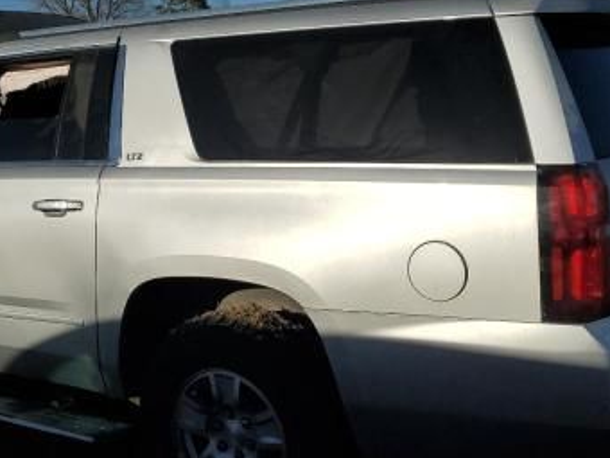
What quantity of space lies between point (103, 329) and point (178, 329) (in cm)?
38

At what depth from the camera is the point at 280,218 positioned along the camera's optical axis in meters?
3.32

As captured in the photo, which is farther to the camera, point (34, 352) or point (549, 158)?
point (34, 352)

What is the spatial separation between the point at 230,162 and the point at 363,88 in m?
0.56

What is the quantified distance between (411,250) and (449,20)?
775 mm

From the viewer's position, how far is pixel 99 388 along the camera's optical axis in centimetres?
390

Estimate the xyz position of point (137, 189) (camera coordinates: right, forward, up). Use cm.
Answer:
(-64, 363, 15)

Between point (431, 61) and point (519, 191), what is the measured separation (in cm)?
55

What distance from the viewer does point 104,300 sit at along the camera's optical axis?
12.2ft

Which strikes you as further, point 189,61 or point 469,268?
point 189,61

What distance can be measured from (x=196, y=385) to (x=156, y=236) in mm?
566

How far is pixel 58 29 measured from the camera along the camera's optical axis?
4.26m

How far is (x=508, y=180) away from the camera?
118 inches

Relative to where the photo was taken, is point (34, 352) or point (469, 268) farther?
point (34, 352)

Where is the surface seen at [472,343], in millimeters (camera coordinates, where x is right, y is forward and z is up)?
(509, 3038, -348)

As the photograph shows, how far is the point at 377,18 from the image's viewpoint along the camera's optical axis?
331 centimetres

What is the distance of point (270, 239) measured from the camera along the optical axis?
131 inches

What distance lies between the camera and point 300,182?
10.8 feet

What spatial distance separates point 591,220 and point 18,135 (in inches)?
98.6

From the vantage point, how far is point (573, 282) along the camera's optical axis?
296 centimetres

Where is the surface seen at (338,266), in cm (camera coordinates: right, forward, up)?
(11, 321, -12)
